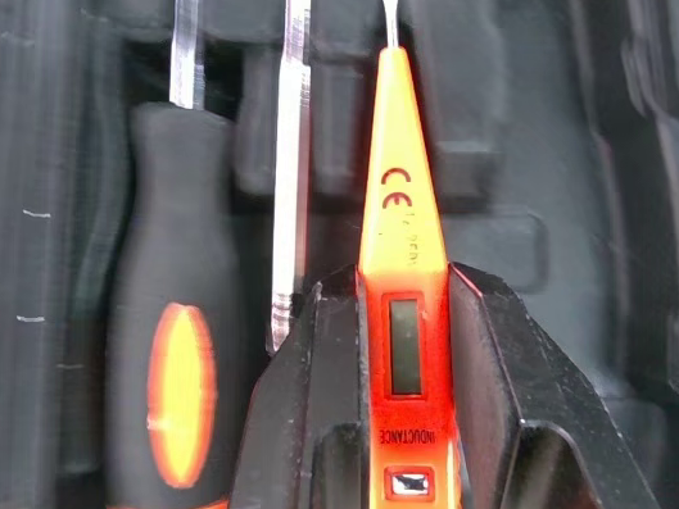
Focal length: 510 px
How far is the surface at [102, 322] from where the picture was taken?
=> 98 millimetres
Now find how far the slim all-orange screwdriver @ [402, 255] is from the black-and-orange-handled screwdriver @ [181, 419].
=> 49 millimetres
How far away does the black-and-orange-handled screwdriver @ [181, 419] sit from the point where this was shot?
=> 92 millimetres
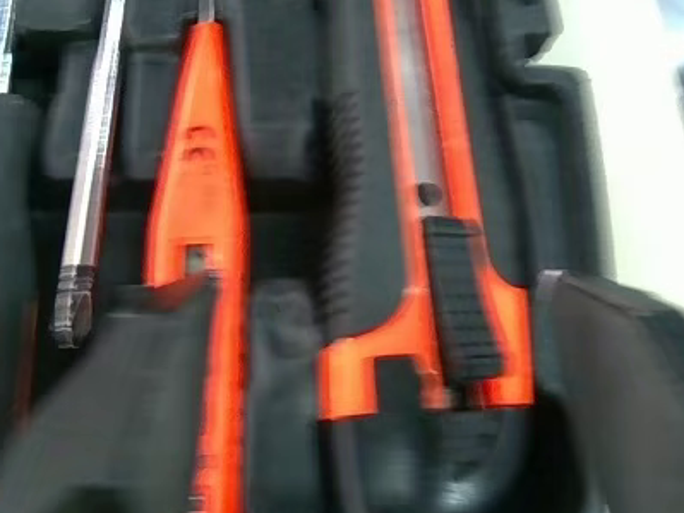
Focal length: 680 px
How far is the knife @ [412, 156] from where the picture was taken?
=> 133 millimetres
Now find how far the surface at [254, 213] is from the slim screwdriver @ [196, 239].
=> 21 millimetres
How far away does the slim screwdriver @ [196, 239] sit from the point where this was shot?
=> 127 millimetres
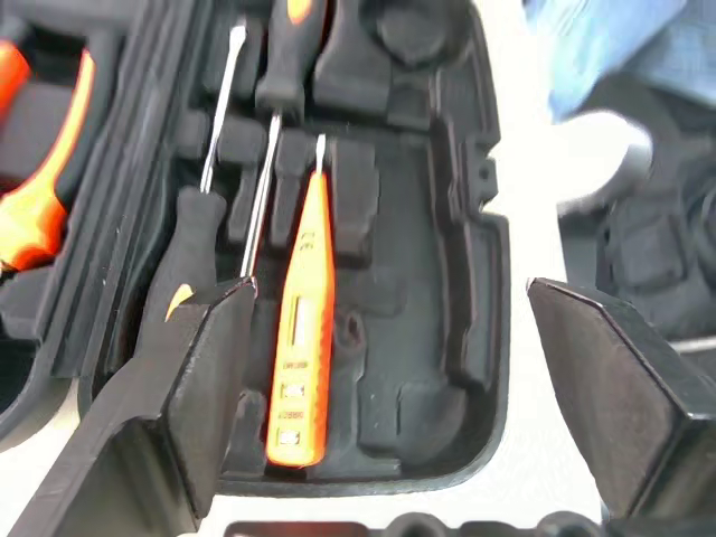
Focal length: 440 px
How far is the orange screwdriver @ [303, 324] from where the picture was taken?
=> 152 millimetres
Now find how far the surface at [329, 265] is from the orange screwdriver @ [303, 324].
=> 25 millimetres
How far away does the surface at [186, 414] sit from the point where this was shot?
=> 64 millimetres
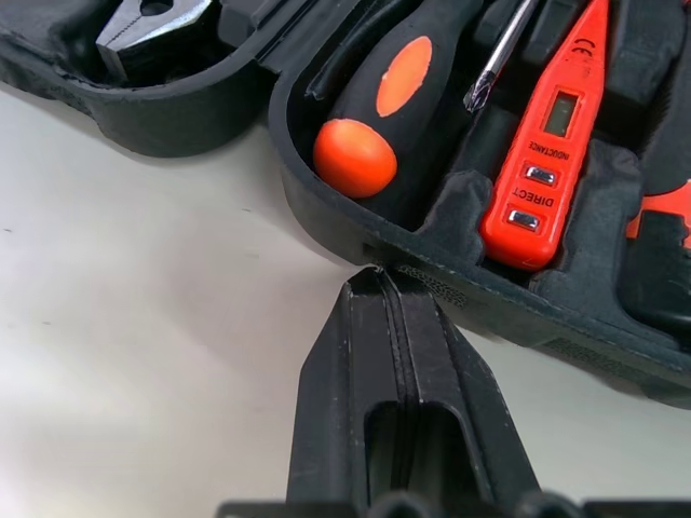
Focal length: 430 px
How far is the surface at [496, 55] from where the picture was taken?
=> 117 millimetres
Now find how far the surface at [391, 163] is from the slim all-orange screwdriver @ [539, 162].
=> 36 millimetres
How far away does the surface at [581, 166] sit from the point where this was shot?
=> 107 millimetres
